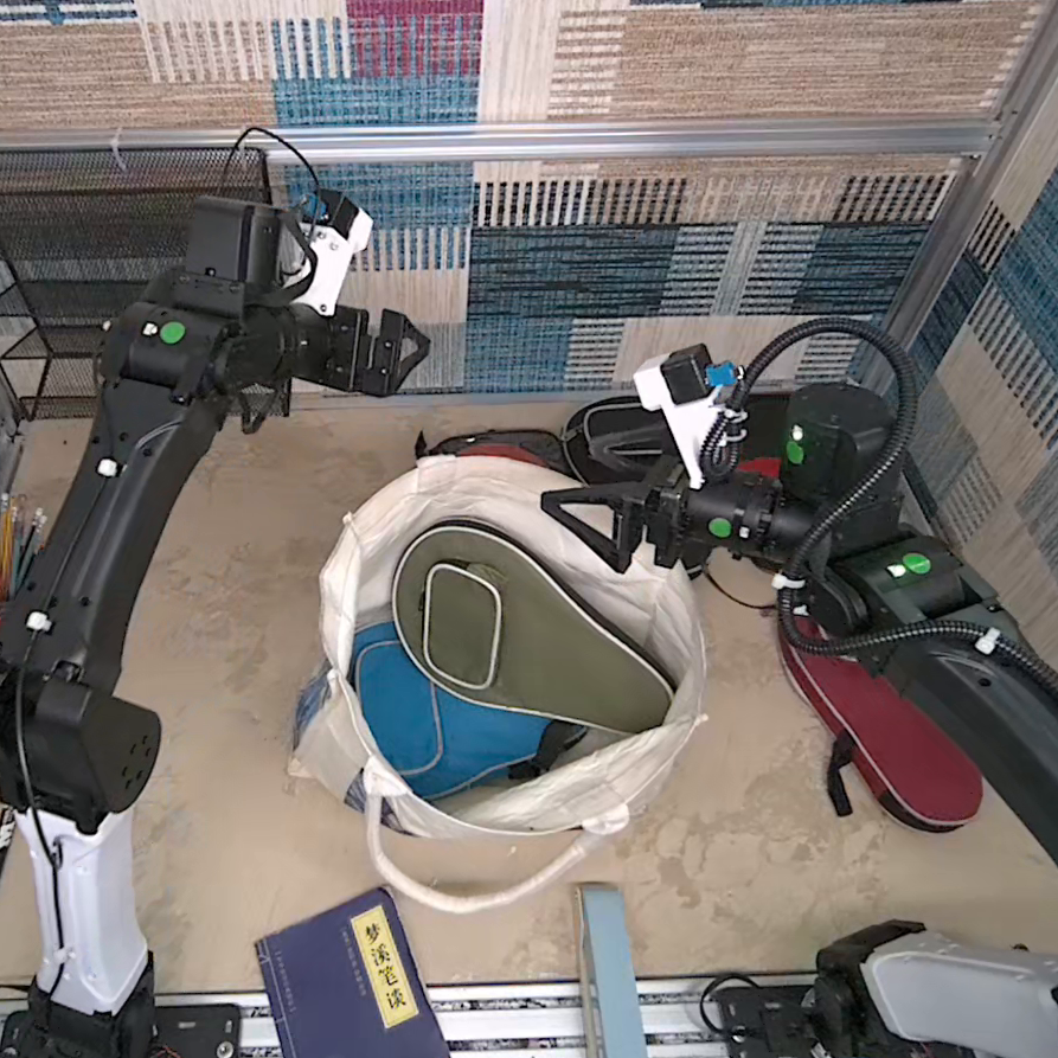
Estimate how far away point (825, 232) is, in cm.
108.7
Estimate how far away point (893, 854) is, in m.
0.850
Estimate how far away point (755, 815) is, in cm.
87.6
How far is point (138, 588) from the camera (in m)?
0.539
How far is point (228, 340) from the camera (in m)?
0.566
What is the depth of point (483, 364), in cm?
123.8
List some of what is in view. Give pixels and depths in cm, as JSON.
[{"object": "white canvas tote bag", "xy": [577, 543], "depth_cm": 65.5}, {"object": "blue paddle cover", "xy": [442, 743], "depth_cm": 87.9}, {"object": "black paddle cover", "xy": [615, 440], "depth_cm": 72.2}, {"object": "olive green paddle cover", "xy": [487, 623], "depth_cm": 83.2}, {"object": "red ping pong paddle", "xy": [483, 450], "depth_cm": 115.2}, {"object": "black wire mesh shelf", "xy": [59, 241], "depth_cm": 107.5}]
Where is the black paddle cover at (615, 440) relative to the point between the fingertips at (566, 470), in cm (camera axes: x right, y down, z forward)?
4.2, -2.5, 1.8
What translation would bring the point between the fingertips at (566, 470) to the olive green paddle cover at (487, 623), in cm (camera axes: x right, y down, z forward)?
-5.0, 13.9, 12.8
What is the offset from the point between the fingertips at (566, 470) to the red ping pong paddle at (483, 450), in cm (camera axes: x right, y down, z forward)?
-2.6, -3.4, 44.8
